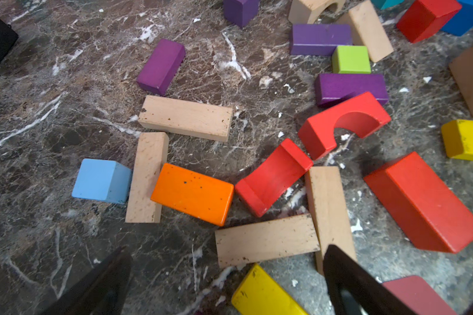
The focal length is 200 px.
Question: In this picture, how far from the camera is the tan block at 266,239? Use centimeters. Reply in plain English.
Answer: 14.9 cm or so.

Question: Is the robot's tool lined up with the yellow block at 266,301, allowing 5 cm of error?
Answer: Nope

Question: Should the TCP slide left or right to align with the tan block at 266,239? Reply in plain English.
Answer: Right, I think.

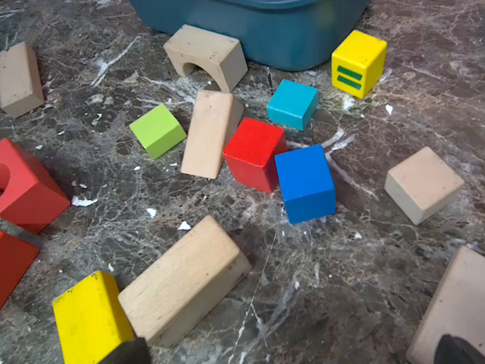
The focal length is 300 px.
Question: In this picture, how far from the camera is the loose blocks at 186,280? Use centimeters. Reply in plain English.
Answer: 15.2 cm or so.

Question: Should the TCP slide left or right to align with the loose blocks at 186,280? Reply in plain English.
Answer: Left, I think.

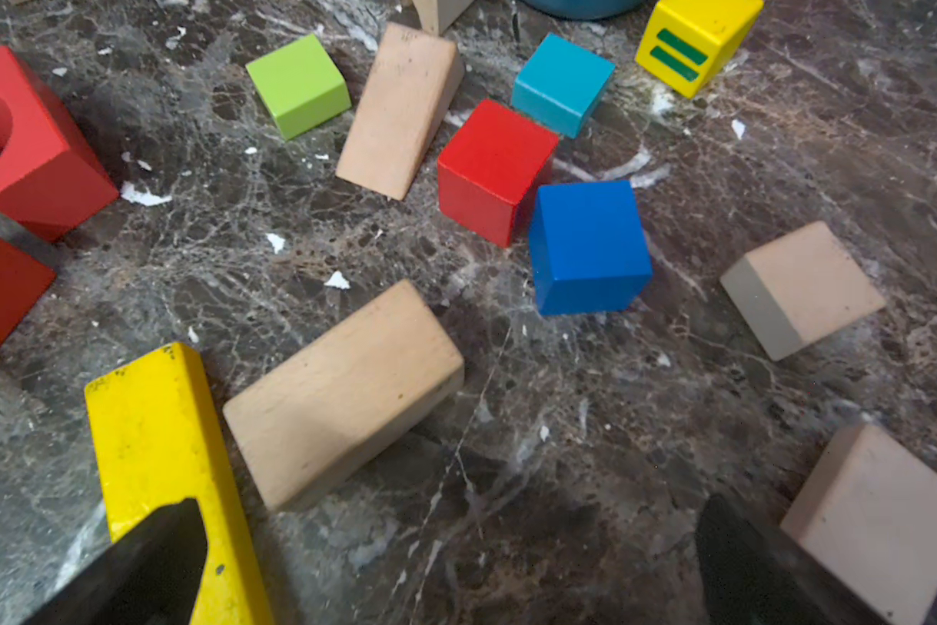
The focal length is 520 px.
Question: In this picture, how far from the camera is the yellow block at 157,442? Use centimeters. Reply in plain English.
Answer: 14.7 cm or so.

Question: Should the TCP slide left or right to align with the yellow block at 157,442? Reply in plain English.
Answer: Left, I think.

